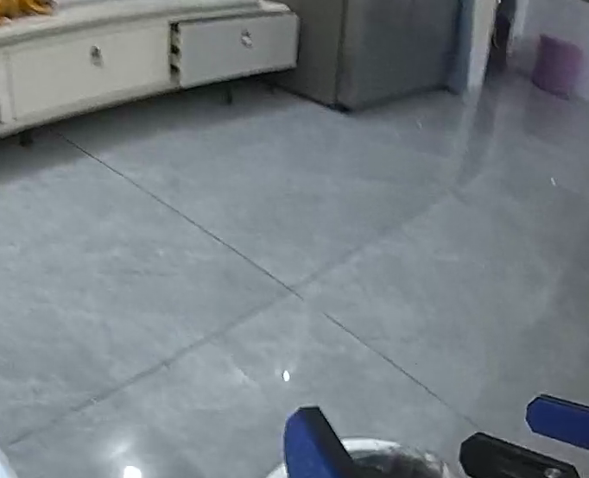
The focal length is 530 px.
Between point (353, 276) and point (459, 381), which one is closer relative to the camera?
point (459, 381)

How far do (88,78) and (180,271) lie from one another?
739 millimetres

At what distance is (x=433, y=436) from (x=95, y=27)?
1.34 metres

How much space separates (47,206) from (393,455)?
3.493ft

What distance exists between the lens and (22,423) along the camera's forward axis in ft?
2.30

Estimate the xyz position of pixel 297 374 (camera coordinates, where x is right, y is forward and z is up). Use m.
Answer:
(0.011, 0.901, -0.232)

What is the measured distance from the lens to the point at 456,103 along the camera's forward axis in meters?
2.46

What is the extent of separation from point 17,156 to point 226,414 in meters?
1.07

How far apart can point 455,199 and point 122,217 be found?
98.6 cm

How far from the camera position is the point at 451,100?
8.120 feet

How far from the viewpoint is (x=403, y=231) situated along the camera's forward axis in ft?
4.48

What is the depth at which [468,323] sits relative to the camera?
109.9cm

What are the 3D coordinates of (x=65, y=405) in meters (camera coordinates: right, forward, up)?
(-0.352, 0.748, -0.266)

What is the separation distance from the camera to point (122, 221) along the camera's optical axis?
120.7cm

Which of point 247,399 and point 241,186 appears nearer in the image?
point 247,399

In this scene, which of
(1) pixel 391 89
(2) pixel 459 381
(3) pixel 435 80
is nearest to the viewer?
(2) pixel 459 381

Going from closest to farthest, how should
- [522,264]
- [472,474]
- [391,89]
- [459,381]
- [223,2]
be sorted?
[472,474]
[459,381]
[522,264]
[223,2]
[391,89]

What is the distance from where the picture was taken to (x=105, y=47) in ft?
4.67

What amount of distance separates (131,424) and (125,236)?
1.710 ft

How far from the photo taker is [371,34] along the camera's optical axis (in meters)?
1.93

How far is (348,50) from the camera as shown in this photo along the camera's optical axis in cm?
190.4

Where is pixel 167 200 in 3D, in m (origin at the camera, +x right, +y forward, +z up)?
(-0.317, 1.311, 0.098)

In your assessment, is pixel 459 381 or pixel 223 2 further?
pixel 223 2
